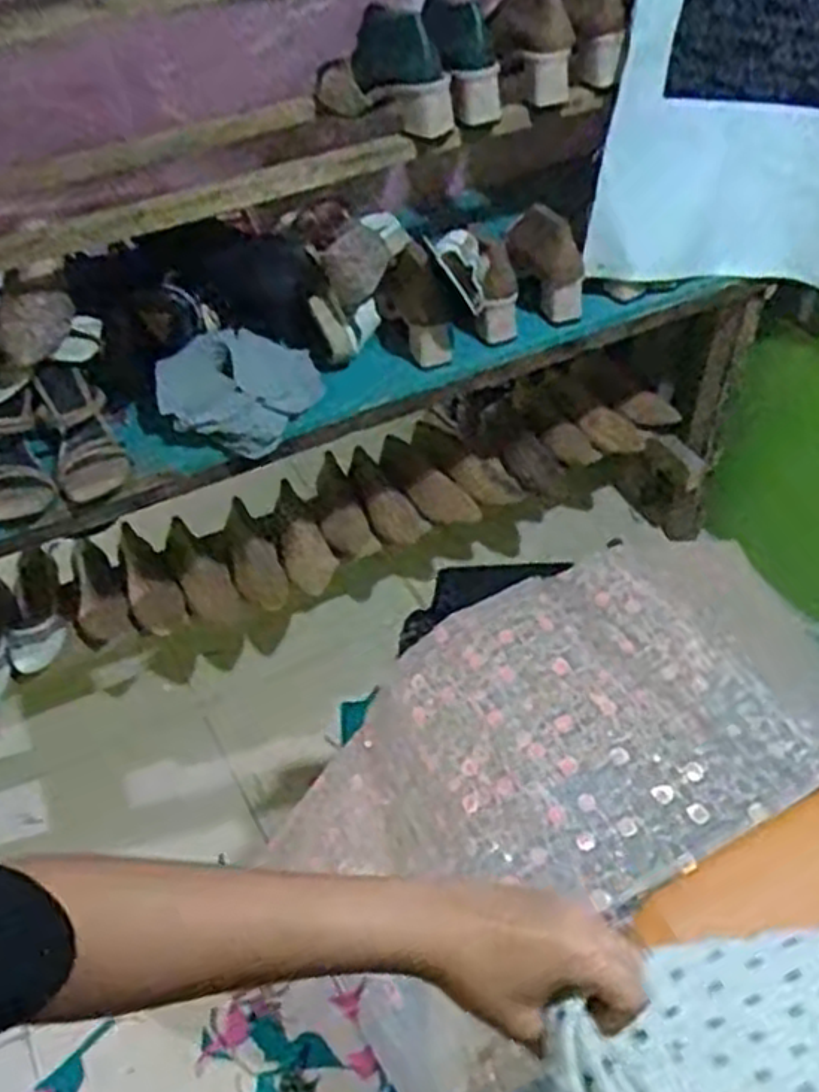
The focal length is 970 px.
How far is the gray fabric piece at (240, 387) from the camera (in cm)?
123.4
